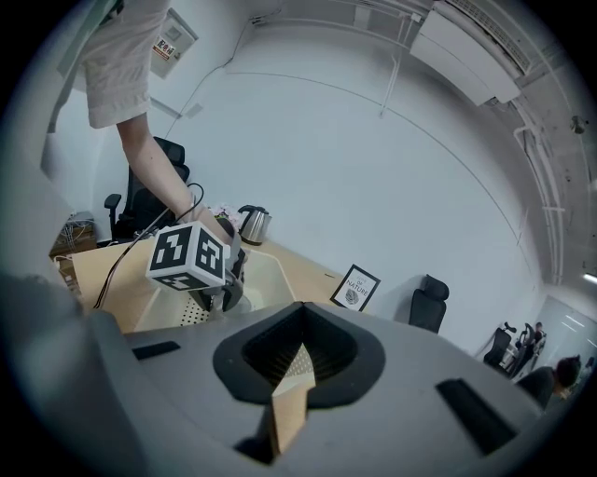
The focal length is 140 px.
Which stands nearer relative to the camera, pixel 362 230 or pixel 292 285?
pixel 292 285

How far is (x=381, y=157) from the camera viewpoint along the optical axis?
2.957ft

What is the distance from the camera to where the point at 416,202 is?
907 millimetres

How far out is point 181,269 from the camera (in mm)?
117

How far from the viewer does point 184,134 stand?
42.42 inches

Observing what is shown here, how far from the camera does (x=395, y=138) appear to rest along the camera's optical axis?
858 millimetres

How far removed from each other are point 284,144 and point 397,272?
136.4cm

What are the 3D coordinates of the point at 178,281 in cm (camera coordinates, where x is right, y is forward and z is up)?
(-14.4, 13.2, -5.5)

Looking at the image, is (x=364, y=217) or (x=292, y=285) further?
(x=364, y=217)

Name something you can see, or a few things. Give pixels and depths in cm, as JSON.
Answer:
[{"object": "basket", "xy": [266, 280], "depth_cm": 45.0}]

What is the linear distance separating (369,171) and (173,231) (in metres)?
1.138

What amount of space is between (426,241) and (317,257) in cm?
92.5

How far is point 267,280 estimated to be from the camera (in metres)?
0.448

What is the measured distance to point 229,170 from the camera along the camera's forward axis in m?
1.071

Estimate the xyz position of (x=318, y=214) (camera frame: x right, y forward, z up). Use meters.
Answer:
(0.133, 1.027, 0.155)

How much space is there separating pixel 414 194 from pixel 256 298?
125.6 centimetres

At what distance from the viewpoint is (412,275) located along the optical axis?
3.228 feet
